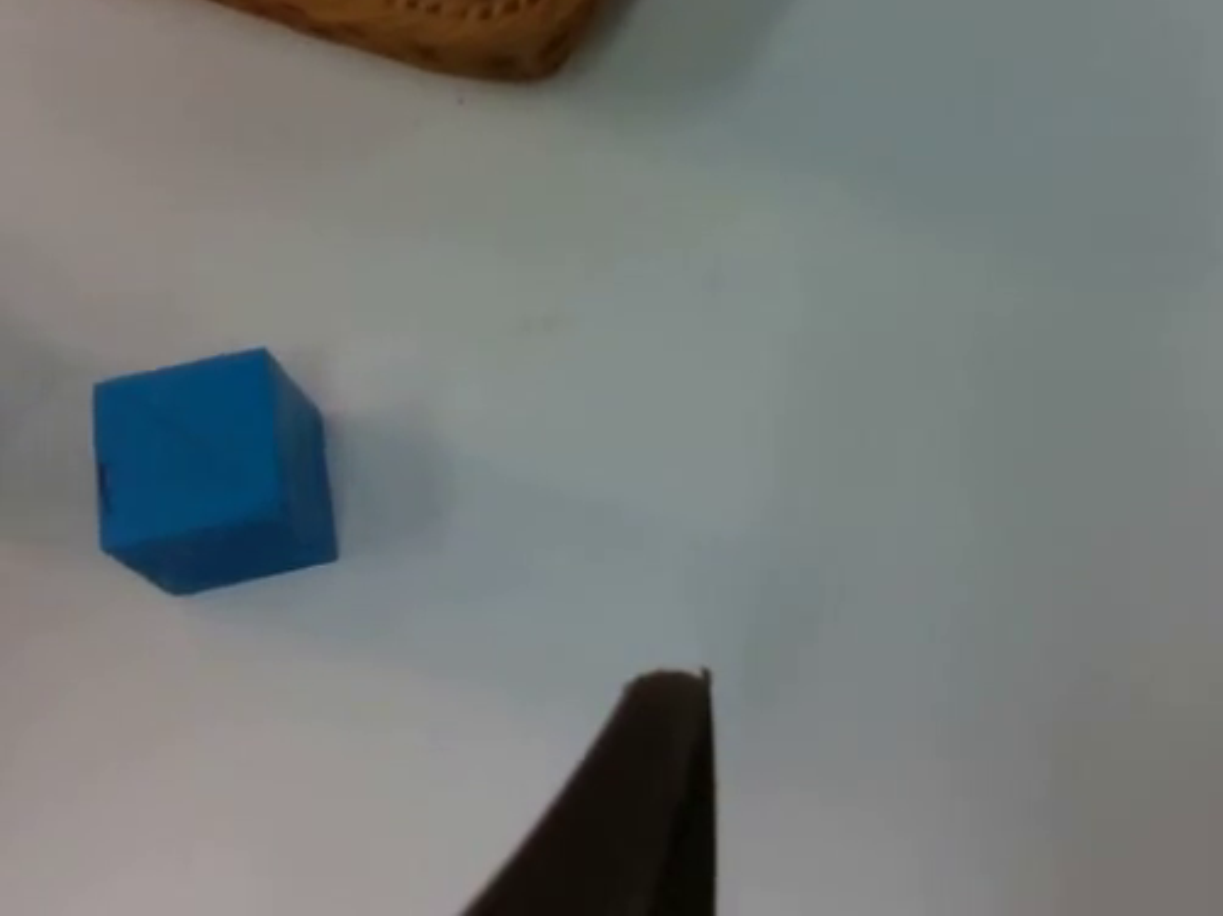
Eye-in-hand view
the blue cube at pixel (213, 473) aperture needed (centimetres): 7
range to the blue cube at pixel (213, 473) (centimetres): 40
